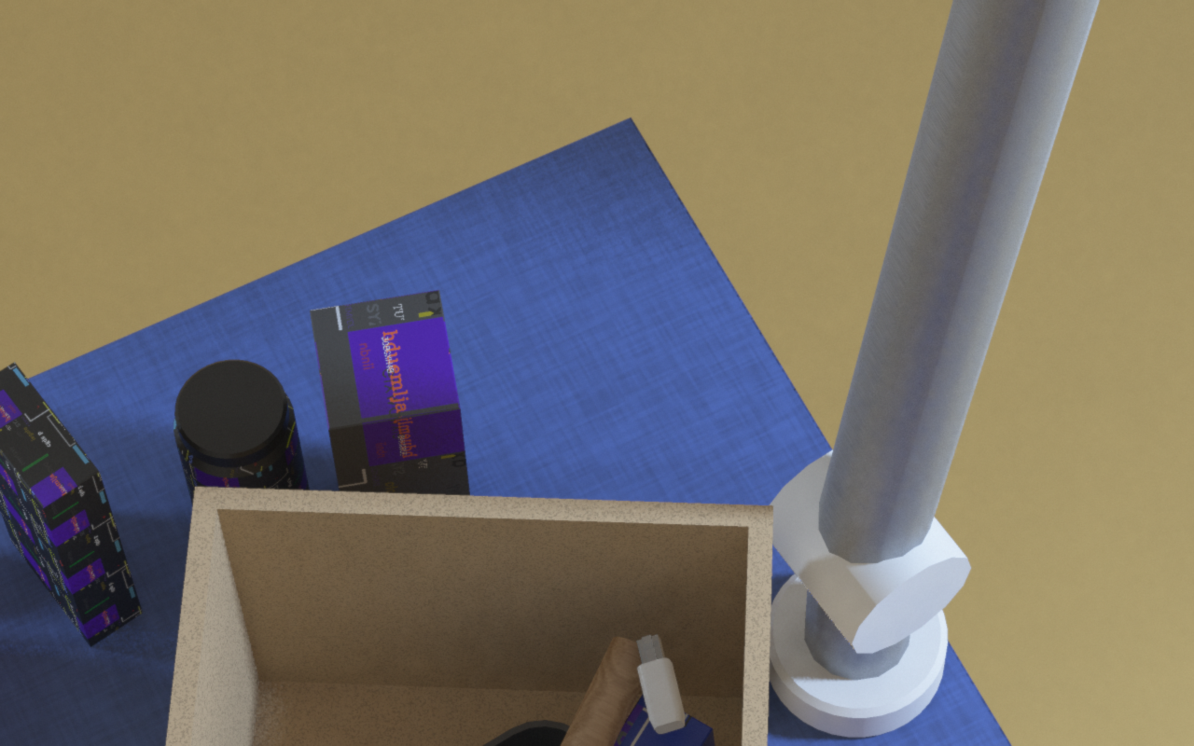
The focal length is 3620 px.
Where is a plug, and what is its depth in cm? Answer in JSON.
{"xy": [659, 686], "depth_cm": 187.6}
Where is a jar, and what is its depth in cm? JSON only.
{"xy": [238, 430], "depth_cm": 200.6}
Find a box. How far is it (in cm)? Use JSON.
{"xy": [61, 513], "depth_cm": 194.0}
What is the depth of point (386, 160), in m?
3.24
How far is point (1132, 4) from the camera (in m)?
3.31
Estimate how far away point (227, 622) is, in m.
1.93
